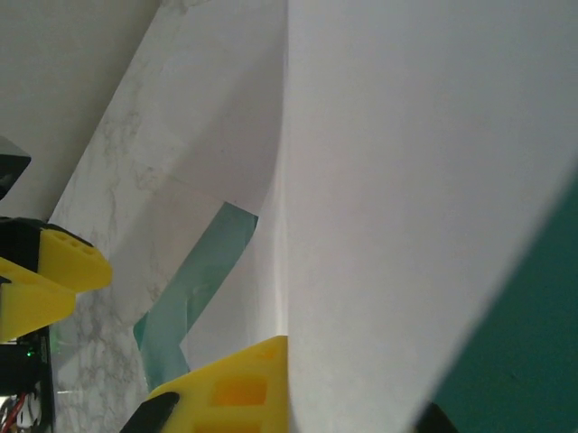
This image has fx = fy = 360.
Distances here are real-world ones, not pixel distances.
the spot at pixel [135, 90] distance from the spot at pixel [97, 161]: 4.8 in
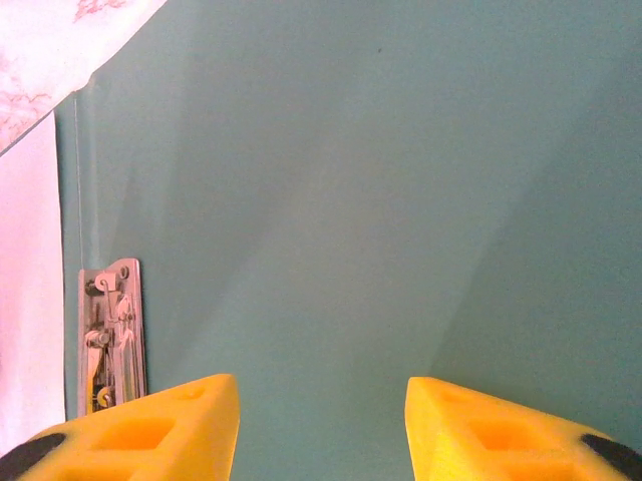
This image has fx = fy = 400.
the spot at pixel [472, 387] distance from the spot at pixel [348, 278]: 1.5 in
